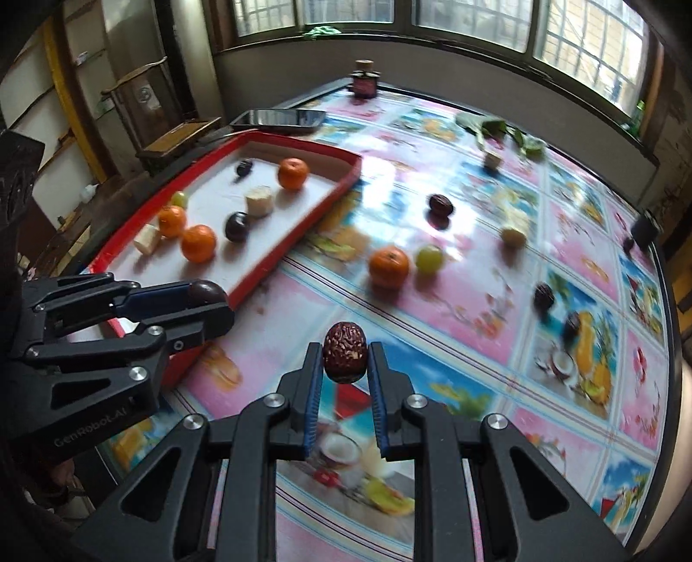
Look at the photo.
Could you estimate how far the spot at (x=281, y=77) is from the camera? Roughly is fine. Spell it out.
one hundred nineteen centimetres
Which one is more in the foreground, the wrinkled red date located at (x=344, y=358) or the green grape located at (x=430, y=257)?
the wrinkled red date
Distance, the spot at (x=172, y=223) to the wrinkled red date located at (x=344, y=358)? Roughly is fine. Spell it out.
twenty-four centimetres
Going by depth from the camera, is the orange located at (x=387, y=266) the nearer one relative to the spot at (x=255, y=144)?
yes
Which is further into the scene, the spot at (x=442, y=480) or the spot at (x=427, y=229)?
the spot at (x=427, y=229)
Of the spot at (x=172, y=223) and the spot at (x=318, y=370), which has the smaller depth?
the spot at (x=318, y=370)
Please verify whether the lens is less than 54 centimetres from the spot at (x=470, y=275).
yes
